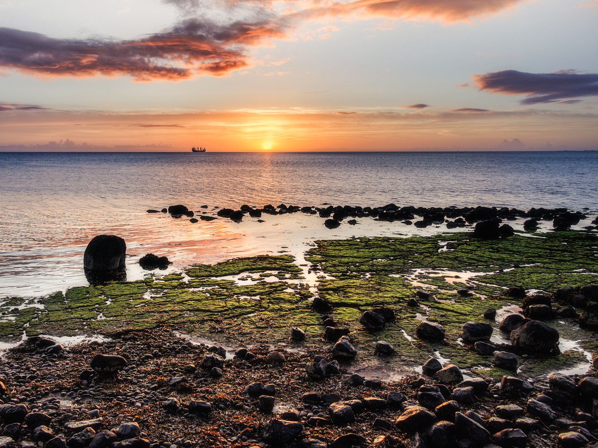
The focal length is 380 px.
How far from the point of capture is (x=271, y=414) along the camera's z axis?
7.00 m

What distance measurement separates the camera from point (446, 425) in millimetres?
6328

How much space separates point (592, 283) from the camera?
14.5 m

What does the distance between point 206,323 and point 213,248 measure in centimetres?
1110

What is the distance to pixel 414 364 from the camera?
8.96m

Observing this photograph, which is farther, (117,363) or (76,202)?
(76,202)

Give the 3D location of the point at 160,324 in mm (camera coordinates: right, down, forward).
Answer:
(-4112, 2983, 11195)

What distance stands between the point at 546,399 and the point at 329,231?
2067cm

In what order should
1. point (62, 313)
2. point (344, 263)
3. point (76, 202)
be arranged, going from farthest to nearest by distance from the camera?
point (76, 202), point (344, 263), point (62, 313)

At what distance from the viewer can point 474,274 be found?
16297mm

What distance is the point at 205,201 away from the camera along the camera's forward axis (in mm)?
48719

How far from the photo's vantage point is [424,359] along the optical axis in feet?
30.2

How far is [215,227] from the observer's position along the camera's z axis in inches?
1176

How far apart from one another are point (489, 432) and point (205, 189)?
6123 centimetres

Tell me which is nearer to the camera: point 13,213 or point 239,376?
point 239,376

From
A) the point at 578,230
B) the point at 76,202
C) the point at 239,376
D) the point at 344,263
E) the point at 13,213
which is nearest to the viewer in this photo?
the point at 239,376

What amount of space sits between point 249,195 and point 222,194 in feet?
13.2

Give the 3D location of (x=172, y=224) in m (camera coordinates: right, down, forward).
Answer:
(-10.38, 0.02, 31.02)

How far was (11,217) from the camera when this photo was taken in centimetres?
3162

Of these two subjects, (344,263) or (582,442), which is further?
(344,263)

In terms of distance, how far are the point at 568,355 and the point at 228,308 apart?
954 centimetres

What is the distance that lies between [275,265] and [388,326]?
7863mm

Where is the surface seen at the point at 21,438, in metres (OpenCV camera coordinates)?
(-4.62, 3.56, 6.28)
